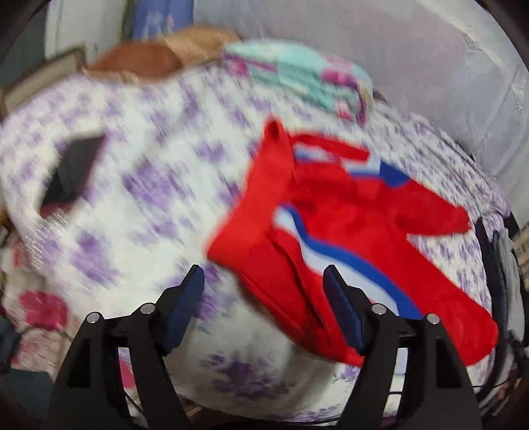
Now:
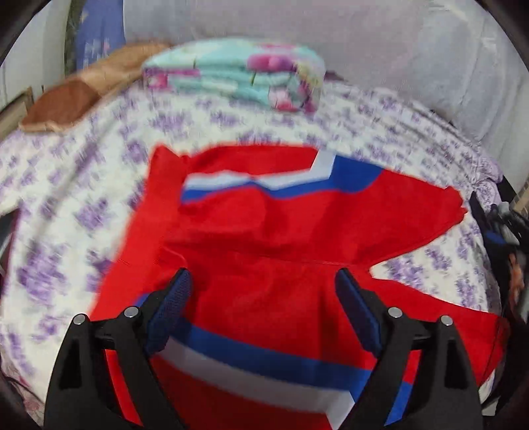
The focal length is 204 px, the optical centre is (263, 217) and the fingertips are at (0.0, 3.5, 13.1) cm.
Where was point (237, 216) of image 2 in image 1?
[332, 178]
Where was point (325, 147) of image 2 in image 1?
[374, 152]
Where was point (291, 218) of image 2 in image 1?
[359, 189]
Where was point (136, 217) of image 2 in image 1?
[257, 161]
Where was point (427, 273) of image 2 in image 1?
[436, 255]
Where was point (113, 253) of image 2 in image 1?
[242, 179]
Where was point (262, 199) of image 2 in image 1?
[344, 173]
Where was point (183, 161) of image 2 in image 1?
[287, 136]
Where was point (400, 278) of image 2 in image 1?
[419, 249]
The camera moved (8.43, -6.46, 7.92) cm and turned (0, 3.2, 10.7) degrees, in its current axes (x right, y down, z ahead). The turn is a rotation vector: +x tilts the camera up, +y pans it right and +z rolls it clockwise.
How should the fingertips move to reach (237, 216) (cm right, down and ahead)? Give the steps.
In image 1: (332, 178)
Lens distortion: too large to triangulate
Estimated depth ≈ 15.8 cm
Right of the camera = (x - centre x) × depth / focal length = (237 - 263) × 15.8 / 204 = -2.0 cm
Down from the camera = (y - centre y) × depth / focal length = (216 - 217) × 15.8 / 204 = -0.1 cm
Offset = (right, down, depth) - fingertips = (-2.0, -0.1, 15.8) - (0.0, 3.5, 13.1) = (-2.0, -3.6, 2.7) cm
Between the fingers? no
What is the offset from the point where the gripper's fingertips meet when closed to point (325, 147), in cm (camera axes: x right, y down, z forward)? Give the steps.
In image 1: (374, 152)
Lens distortion: too large to triangulate
Estimated depth ≈ 30.6 cm
Right of the camera ≈ 10.2 cm
Down from the camera ≈ -11.4 cm
Offset = (right, down, depth) - fingertips = (10.2, -11.4, 30.6) - (0.0, 3.5, 13.1) = (10.2, -14.9, 17.5) cm
Between the fingers? no
